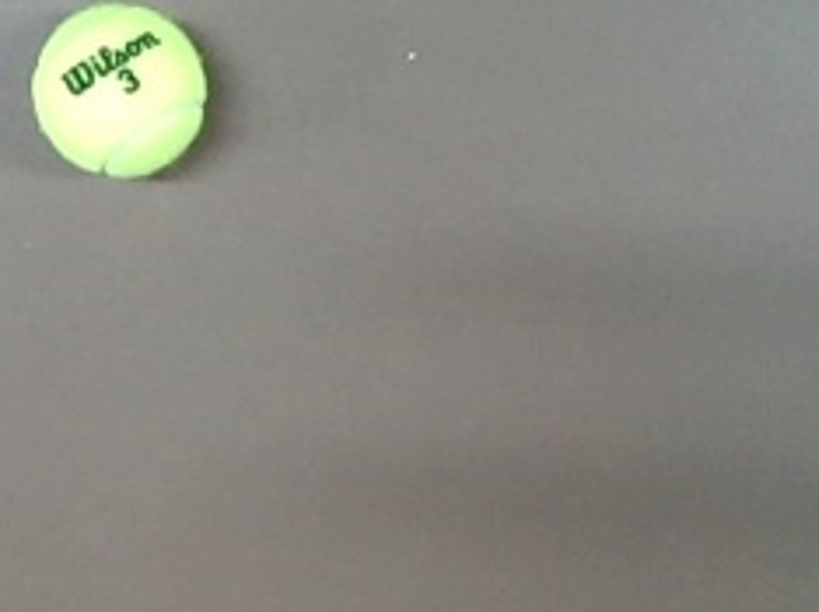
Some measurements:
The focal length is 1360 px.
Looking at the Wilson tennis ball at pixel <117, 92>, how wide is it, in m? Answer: 0.070
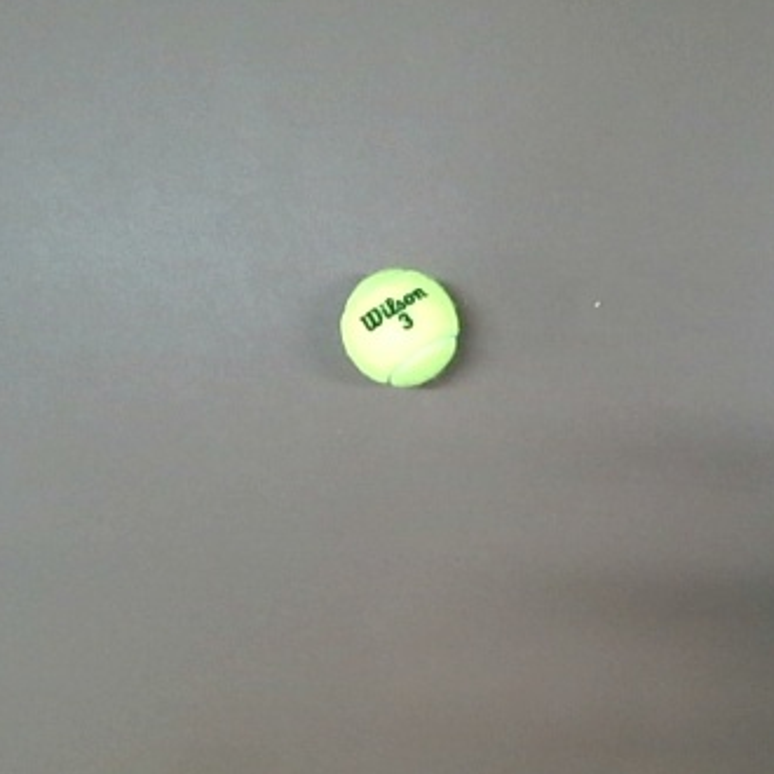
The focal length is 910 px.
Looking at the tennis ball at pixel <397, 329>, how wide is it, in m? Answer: 0.071
